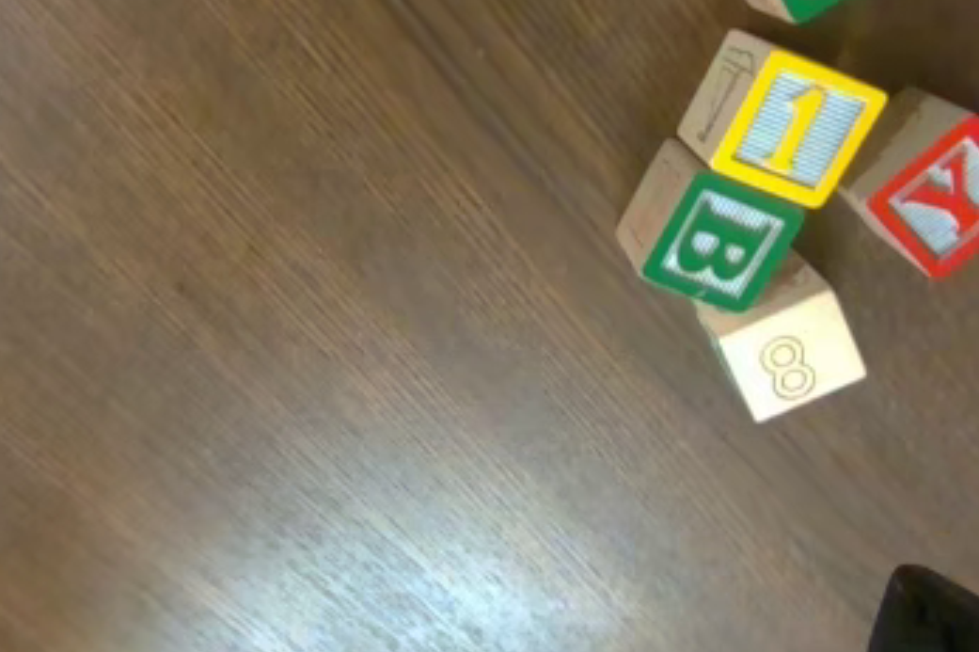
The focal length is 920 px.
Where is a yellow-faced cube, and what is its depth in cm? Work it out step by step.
Position in the image: (780, 117)
Endpoints: (701, 87), (853, 155)
Apparent size = sqrt((853 - 701)^2 + (155 - 87)^2) = 167 px
Real size: about 3.8 cm
Distance from the camera = focal length * real size / apparent size = 920 * 3.8 / 167 = 20.9 cm
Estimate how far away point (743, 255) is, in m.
0.223
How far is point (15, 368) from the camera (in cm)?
28.4
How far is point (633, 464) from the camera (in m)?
0.287
